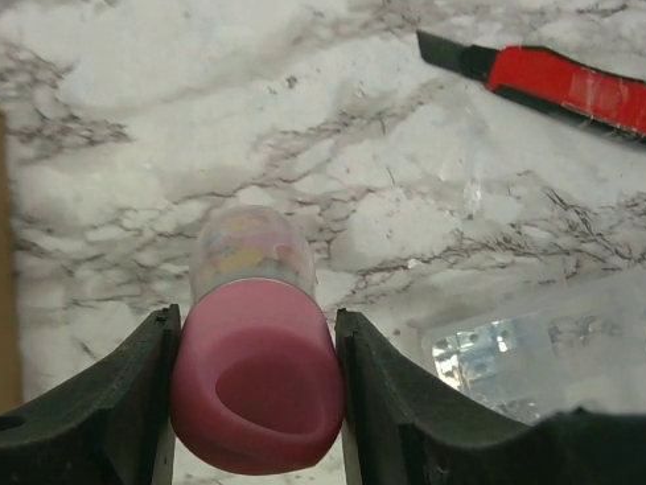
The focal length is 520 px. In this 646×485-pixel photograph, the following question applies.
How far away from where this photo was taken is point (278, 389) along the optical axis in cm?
12.2

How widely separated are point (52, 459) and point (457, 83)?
0.311 meters

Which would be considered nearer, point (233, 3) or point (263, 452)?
point (263, 452)

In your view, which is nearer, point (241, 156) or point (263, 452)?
point (263, 452)

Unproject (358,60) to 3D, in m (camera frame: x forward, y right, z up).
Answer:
(0.318, 0.021, 0.110)

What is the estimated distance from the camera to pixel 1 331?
29.7 cm

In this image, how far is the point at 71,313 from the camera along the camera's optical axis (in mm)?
317

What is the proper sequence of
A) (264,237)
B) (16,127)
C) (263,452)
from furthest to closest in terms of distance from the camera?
(16,127)
(264,237)
(263,452)

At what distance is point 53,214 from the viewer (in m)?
0.312

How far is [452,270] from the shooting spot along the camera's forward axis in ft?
1.083

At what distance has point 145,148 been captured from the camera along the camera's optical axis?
314 mm

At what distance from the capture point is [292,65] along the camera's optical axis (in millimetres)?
316

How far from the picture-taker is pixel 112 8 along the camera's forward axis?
0.307m

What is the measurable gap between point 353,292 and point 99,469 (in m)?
0.255

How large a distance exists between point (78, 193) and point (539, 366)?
0.993 ft

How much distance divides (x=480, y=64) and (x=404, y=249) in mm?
119

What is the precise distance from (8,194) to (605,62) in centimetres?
37.6

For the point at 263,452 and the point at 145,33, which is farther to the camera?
the point at 145,33

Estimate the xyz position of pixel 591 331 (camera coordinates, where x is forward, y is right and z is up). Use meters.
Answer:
(0.315, 0.159, -0.053)

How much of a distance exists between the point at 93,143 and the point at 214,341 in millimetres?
238

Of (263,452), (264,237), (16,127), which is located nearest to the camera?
(263,452)

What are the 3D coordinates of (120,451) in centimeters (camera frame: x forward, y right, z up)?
(8.6, -3.5, -3.6)

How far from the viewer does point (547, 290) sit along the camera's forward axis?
1.099 feet
